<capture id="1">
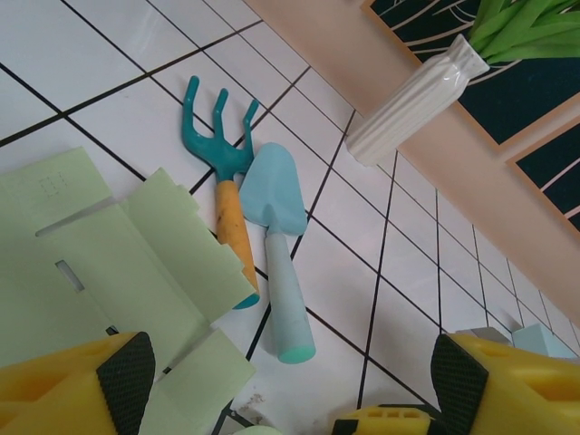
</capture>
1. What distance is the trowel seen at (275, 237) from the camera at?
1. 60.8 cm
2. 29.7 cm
2.
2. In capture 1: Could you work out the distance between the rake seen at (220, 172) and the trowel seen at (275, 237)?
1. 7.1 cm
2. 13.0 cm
1.
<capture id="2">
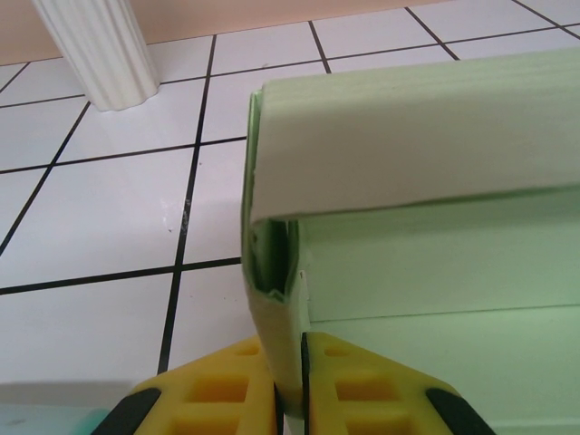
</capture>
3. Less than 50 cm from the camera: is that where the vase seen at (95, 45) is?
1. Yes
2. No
1.
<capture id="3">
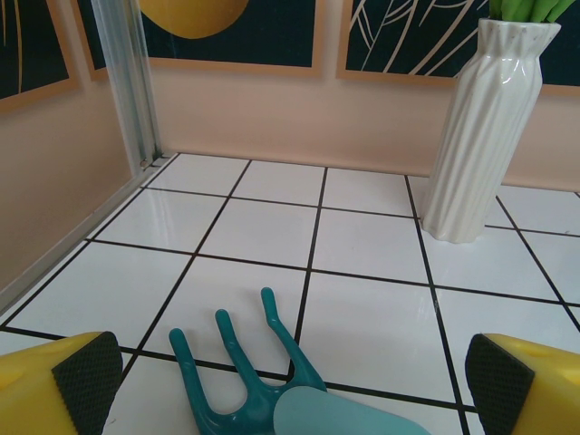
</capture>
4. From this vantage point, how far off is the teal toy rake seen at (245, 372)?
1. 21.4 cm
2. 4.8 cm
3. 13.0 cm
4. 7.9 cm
1.
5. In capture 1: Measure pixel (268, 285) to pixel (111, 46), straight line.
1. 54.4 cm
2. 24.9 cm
2.
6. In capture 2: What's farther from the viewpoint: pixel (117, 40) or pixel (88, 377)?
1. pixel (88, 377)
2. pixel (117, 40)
2.
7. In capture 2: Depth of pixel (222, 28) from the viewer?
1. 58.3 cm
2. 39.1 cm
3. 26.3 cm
2.
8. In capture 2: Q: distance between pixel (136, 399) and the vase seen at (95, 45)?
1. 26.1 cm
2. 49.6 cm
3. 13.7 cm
1.
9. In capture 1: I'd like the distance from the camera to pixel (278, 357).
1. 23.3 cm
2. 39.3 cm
1.
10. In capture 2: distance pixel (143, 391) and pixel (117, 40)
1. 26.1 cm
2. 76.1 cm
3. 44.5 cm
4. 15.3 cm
1.
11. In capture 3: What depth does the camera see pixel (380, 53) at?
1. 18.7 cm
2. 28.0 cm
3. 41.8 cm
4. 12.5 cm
3.
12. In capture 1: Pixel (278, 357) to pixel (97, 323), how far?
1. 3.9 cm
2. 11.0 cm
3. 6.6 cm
2.
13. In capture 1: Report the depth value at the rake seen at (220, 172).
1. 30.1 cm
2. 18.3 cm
1.
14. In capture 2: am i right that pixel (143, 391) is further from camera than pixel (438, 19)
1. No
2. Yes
1.
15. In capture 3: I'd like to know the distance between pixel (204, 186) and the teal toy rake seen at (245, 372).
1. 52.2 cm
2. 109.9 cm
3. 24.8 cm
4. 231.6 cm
3.
